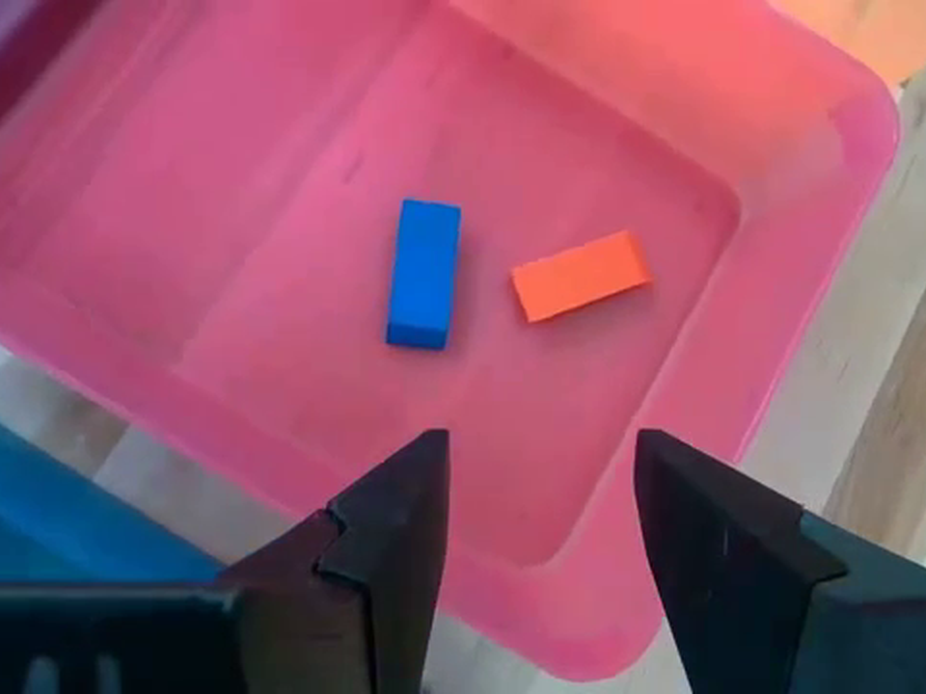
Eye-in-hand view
**To swap the places of the blue eraser @ column 425, row 263 and the orange eraser @ column 589, row 272, which way in the image must the orange eraser @ column 589, row 272 move, left or right?**
left

**If a cursor that belongs on the orange eraser @ column 589, row 272 sat on the blue eraser @ column 425, row 263 instead, which way would it be off, left or right?**
left

**Sharing only one half of the picture, right or left, which half would mostly show the pink bin @ column 155, row 157?**
left

**Within the frame, could more equal-width items be lined up side by side to the right of the pink bin @ column 155, row 157 than to its left?**
yes

